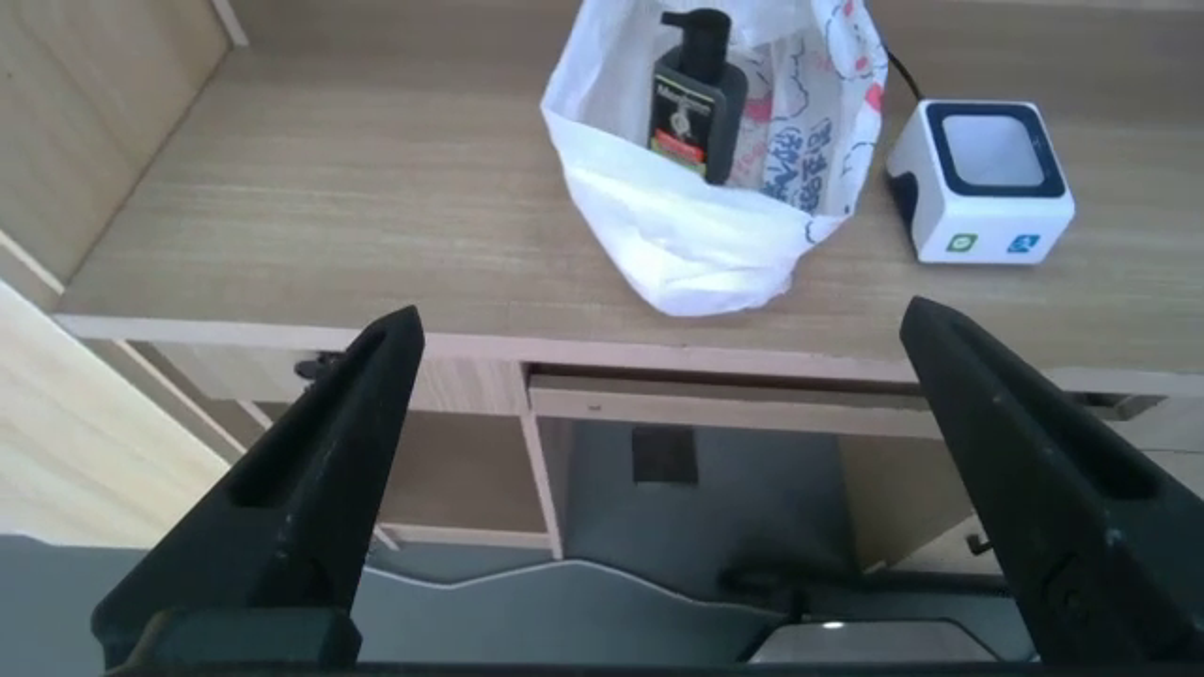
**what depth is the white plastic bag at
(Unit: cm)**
52.1

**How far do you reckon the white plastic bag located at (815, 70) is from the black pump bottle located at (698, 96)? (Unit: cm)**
16.7

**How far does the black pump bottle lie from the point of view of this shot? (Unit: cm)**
41.9

